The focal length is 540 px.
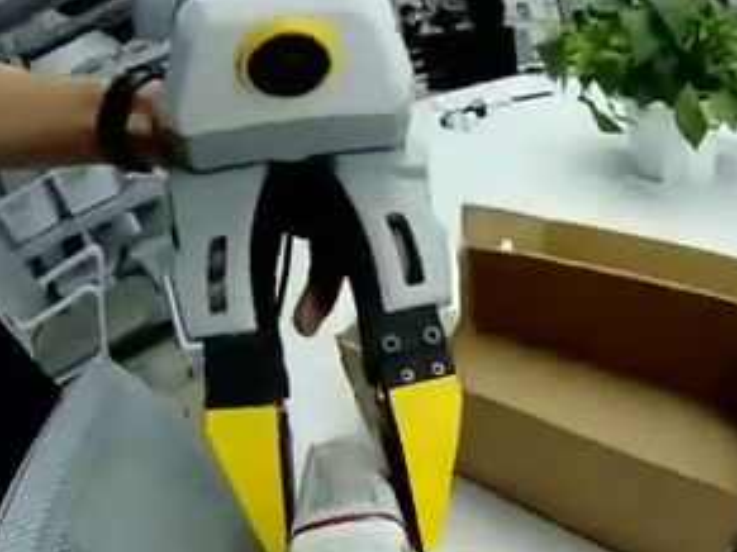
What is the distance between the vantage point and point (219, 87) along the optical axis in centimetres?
14.0

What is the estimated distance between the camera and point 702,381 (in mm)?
329

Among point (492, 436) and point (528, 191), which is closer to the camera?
point (492, 436)

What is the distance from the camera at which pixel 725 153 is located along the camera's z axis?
2.435 feet

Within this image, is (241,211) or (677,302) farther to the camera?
(677,302)

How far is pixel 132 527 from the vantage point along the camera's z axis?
0.870 ft

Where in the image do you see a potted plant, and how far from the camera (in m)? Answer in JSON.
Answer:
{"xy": [677, 67], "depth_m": 0.557}

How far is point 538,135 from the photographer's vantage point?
1037 millimetres

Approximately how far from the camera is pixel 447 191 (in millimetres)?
862

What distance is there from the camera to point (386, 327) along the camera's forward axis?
0.149 m

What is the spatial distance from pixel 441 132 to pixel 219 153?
1160 millimetres

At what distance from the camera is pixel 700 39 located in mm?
530

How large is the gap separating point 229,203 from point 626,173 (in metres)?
0.748

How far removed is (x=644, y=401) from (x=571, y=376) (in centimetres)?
6.7

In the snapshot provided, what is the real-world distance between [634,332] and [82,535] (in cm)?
38.9

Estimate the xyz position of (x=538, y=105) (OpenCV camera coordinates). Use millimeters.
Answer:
(437, -454, 1296)

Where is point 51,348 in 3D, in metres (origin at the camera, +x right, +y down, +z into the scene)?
(-1.124, 0.225, 1.649)
